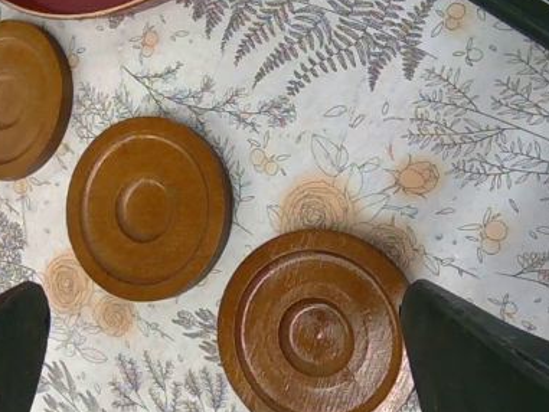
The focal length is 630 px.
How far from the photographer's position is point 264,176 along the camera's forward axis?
0.348 meters

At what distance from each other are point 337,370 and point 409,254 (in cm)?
6.9

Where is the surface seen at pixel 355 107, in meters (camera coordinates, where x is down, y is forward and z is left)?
(-0.051, 0.331, -0.041)

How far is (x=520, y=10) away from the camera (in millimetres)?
284

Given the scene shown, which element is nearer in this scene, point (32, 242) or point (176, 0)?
point (176, 0)

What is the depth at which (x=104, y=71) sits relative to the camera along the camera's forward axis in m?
0.393

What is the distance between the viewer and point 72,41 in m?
0.403

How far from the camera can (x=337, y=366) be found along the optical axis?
318mm

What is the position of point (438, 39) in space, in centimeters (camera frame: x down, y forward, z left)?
(-8.3, 31.7, -8.1)

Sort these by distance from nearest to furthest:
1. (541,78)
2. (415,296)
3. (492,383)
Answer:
(492,383) → (415,296) → (541,78)

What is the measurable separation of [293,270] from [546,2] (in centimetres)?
17.1

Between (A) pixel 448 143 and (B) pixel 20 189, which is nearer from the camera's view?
(A) pixel 448 143

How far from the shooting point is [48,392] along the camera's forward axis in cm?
39.6

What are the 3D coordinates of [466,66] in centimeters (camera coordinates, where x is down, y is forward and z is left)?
(-6.8, 31.2, -9.3)

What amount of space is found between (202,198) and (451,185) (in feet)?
0.435

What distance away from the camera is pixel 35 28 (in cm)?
40.4

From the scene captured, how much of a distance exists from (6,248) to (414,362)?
13.67 inches

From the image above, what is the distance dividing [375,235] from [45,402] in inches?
9.57

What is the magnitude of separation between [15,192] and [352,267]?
241mm

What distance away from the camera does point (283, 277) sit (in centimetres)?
33.1

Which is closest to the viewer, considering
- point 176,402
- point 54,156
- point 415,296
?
point 415,296

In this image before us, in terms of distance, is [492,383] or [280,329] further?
[280,329]

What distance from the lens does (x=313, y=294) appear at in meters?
0.324
